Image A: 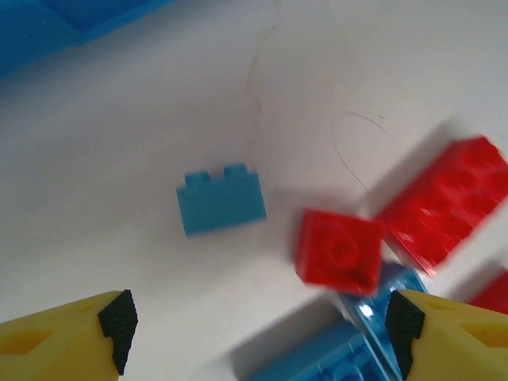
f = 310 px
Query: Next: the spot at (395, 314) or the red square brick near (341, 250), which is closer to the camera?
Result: The spot at (395, 314) is nearer.
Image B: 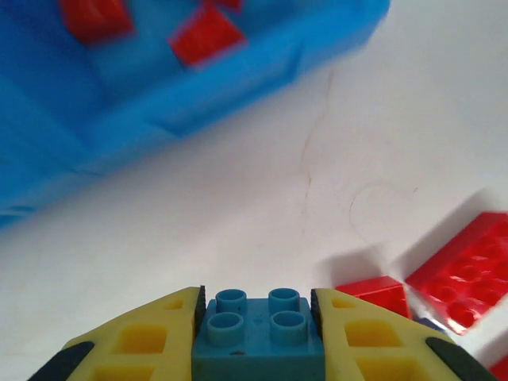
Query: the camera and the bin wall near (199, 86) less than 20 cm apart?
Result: Yes
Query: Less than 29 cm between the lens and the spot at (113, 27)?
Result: Yes
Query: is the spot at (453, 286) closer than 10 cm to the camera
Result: No
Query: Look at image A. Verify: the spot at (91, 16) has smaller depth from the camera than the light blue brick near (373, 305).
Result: Yes
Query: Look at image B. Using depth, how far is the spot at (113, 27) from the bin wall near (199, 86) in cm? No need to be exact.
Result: About 9 cm.
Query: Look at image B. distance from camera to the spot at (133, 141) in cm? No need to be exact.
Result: Its depth is about 14 cm.
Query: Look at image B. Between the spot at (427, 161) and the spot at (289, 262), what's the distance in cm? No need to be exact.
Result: Close to 10 cm.
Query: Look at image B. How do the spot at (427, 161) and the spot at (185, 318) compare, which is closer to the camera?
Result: The spot at (185, 318), by the look of it.
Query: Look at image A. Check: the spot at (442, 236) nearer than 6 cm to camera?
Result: No
